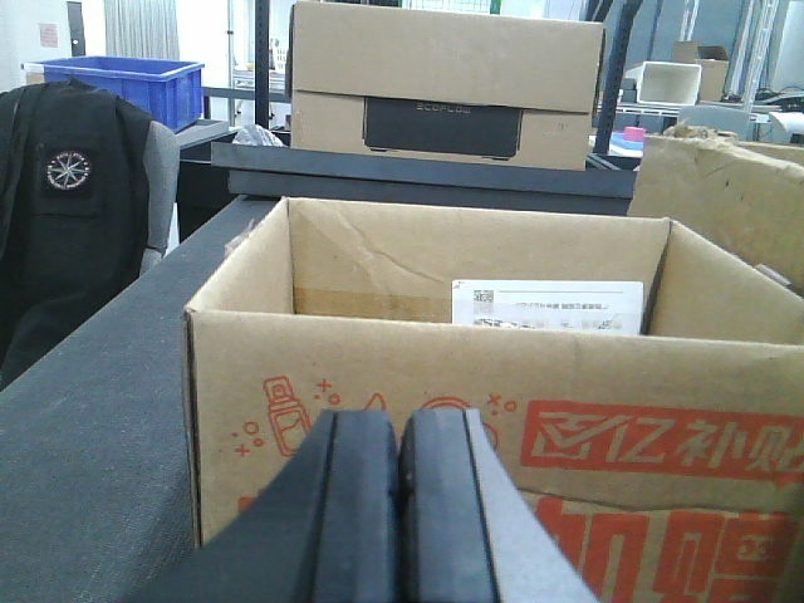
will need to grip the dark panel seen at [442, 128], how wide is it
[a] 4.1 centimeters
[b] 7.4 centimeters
b
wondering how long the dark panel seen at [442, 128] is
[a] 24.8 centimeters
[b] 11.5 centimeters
a
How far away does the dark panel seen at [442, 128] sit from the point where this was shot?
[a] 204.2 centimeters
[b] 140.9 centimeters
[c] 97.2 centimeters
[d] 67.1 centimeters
c
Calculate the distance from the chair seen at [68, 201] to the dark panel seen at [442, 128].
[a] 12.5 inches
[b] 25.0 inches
b
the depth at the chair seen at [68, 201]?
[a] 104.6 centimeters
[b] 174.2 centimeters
a
